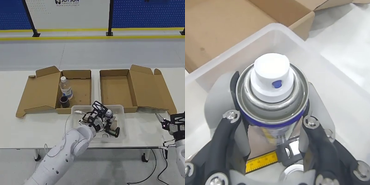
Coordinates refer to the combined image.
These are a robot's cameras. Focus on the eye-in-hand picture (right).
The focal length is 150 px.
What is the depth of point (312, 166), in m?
0.075
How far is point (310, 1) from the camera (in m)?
0.263
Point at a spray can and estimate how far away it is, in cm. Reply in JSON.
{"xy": [272, 88], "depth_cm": 8.9}
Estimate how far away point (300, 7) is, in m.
0.263
